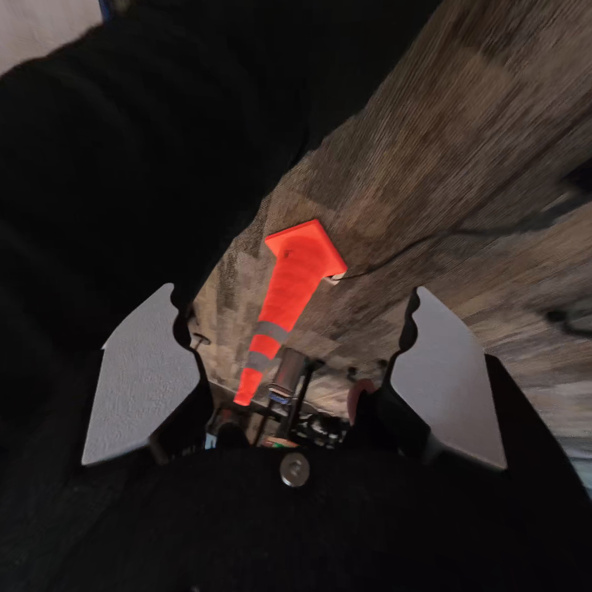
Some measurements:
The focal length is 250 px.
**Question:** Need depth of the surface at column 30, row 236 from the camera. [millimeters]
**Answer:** 131 millimeters.

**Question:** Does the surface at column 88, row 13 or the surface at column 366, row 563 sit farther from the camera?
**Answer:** The surface at column 88, row 13.

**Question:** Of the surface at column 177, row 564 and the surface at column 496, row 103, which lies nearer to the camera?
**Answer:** The surface at column 177, row 564.

